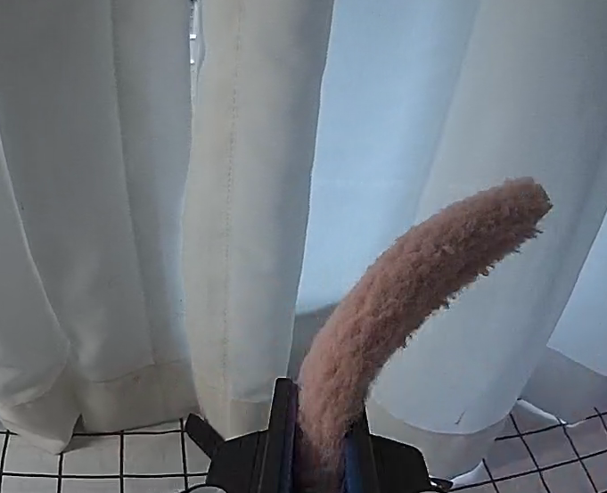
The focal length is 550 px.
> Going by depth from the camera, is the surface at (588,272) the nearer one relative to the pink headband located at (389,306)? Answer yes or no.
no
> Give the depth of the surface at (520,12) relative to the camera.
20.1 centimeters
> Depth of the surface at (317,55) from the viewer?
21.6 centimeters
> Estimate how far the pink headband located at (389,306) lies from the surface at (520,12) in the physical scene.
16.4 centimeters
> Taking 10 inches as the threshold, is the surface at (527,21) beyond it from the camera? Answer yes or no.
no
